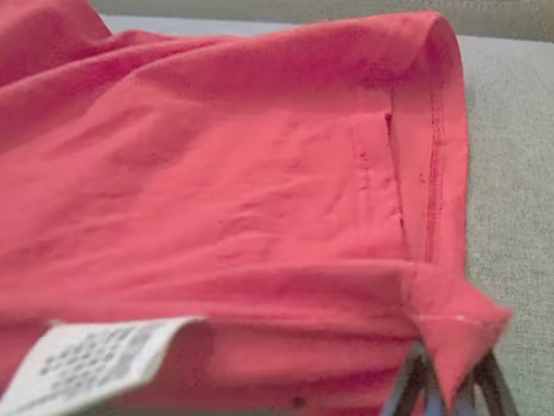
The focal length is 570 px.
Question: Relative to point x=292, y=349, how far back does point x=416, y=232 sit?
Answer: approximately 0.051 m

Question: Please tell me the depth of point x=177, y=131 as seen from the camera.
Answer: approximately 0.268 m

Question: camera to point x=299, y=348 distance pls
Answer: approximately 0.155 m

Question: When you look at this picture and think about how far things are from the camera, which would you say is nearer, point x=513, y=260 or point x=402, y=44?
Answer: point x=513, y=260

